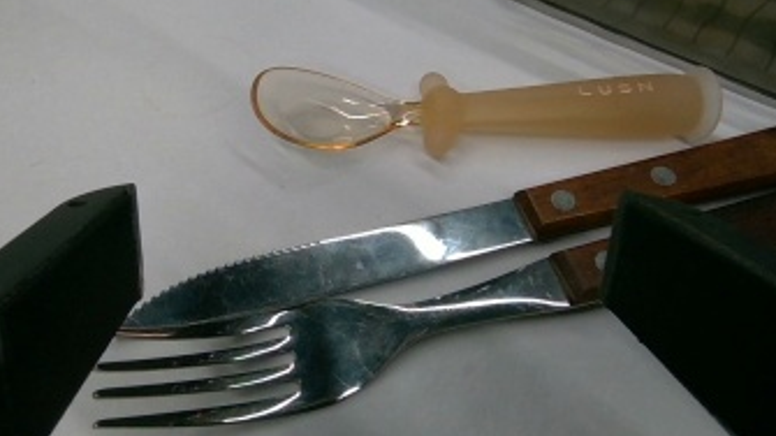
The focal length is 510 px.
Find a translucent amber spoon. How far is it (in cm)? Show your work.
Pixel: (320, 112)
Edge pixels: (255, 111), (719, 114)
Span in pixels = sqrt((719 - 255)**2 + (114 - 111)**2) = 464 px
Actual span ~ 13.2 cm
Depth = focal length * actual span / span in pixels = 510 * 13.2 / 464 = 14.5 cm
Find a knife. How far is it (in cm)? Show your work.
Pixel: (753, 161)
Edge pixels: (463, 209), (475, 256)
Span in pixels = sqrt((475 - 463)**2 + (256 - 209)**2) = 49 px
Actual span ~ 1.3 cm
Depth = focal length * actual span / span in pixels = 510 * 1.3 / 49 = 13.5 cm
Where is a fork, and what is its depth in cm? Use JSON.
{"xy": [346, 335], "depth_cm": 11.6}
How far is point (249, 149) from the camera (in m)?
0.153
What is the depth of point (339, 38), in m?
0.179
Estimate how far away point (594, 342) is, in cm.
11.3
